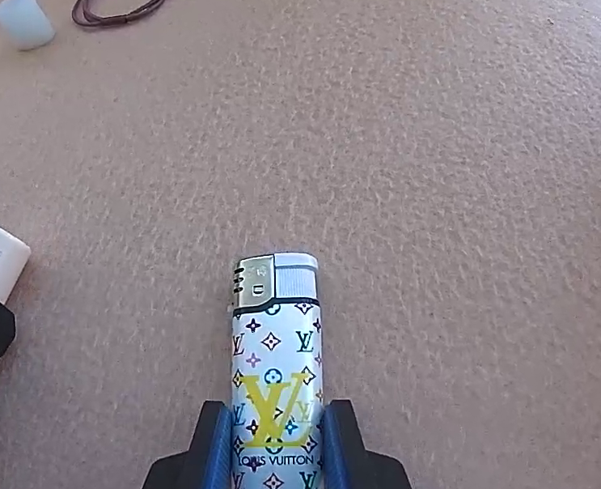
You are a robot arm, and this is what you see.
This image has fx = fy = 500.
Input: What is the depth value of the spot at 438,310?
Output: approximately 13.8 centimetres
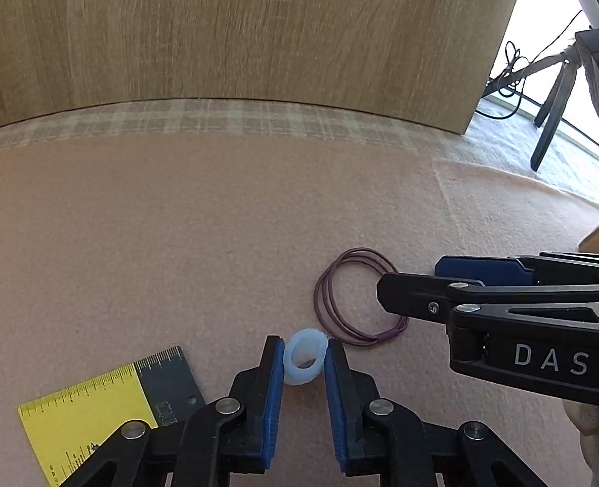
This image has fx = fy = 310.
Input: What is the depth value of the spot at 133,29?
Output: approximately 17.5 centimetres
